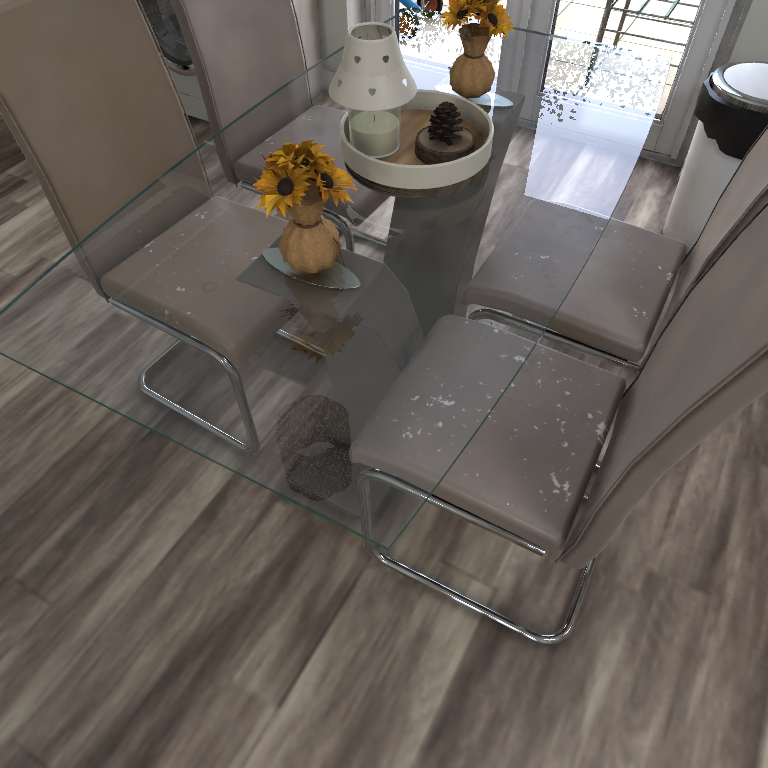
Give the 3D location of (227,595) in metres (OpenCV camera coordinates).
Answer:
(-0.367, 0.496, 1.477)

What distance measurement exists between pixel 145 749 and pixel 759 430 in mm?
1723

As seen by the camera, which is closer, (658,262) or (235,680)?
(235,680)

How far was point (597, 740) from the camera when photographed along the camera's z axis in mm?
1277

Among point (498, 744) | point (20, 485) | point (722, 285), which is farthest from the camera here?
point (20, 485)

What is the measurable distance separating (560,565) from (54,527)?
126.4cm

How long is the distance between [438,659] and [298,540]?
17.18 inches

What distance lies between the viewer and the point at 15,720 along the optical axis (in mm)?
1312

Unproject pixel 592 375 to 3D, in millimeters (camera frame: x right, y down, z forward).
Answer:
(424, -17, 1281)

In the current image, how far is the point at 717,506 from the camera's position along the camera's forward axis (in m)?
1.61

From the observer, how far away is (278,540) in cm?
156.5

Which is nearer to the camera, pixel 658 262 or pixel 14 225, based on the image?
pixel 658 262

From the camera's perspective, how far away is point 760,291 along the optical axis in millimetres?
768

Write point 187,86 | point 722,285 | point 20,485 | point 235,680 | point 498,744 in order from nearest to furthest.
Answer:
point 722,285, point 498,744, point 235,680, point 20,485, point 187,86

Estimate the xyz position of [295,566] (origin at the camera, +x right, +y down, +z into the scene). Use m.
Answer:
(-0.214, 0.441, 1.521)

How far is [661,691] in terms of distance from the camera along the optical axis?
4.379 feet

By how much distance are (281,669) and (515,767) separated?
1.700ft

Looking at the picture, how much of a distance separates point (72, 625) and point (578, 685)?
3.719ft

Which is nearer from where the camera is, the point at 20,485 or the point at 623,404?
the point at 623,404

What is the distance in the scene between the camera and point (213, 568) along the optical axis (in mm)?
1520

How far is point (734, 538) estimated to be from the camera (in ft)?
5.11

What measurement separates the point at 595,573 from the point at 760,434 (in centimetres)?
67.6

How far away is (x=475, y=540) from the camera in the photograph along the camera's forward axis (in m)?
1.56
